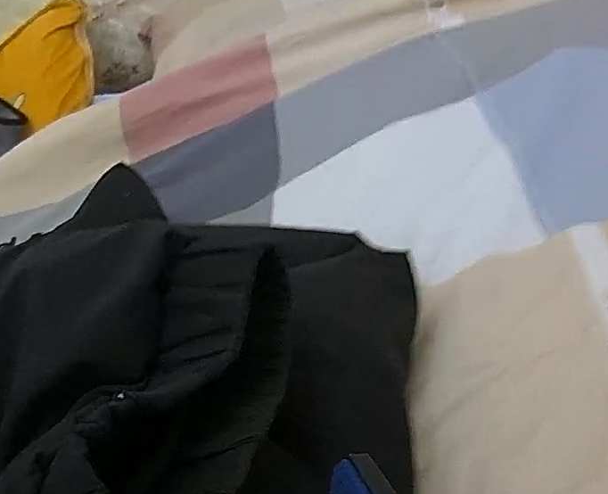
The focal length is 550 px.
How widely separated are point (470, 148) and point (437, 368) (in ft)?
0.613

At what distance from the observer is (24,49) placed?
82.5cm

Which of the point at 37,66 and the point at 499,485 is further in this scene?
the point at 37,66

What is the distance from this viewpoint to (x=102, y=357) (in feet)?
0.472

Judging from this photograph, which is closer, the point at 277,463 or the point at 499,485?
the point at 277,463

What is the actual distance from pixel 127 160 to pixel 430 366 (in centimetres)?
44.2

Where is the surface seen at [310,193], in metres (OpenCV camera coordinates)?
(0.006, -0.041, 0.424)

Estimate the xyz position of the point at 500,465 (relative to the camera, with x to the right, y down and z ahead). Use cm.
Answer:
(9.3, 9.1, 22.0)

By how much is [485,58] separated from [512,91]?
0.246 feet

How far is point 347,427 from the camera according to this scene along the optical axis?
0.178 meters

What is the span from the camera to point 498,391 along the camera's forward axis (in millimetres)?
252

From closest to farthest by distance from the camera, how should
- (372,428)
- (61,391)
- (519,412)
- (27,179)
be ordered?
(61,391) < (372,428) < (519,412) < (27,179)

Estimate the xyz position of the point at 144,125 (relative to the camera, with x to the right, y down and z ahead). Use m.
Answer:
(-0.176, -0.142, 0.602)

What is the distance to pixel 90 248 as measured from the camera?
0.170m

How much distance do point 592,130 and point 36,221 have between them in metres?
0.555

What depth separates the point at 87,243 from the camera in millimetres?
172

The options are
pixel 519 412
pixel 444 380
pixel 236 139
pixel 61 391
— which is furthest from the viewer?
pixel 236 139

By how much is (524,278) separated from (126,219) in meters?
0.261

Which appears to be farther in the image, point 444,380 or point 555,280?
point 555,280

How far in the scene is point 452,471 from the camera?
0.739ft

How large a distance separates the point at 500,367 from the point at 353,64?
38.8cm

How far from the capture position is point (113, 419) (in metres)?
0.123

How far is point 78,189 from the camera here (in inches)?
23.11
